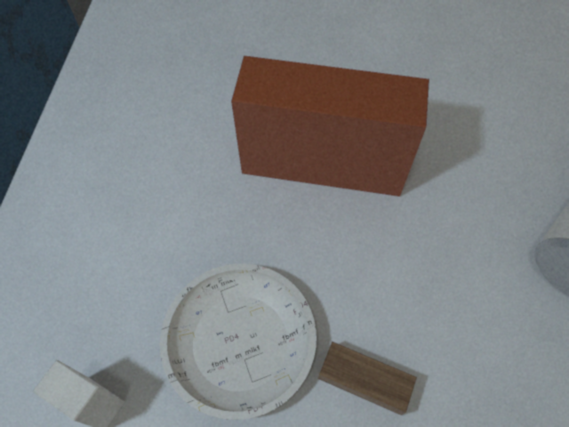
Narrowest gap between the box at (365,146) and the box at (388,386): 13.3 cm
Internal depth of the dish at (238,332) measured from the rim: 1.7 cm
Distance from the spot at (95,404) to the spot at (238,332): 10.8 cm
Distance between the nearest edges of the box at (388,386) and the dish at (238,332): 0.7 cm
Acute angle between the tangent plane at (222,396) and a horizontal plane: 30°
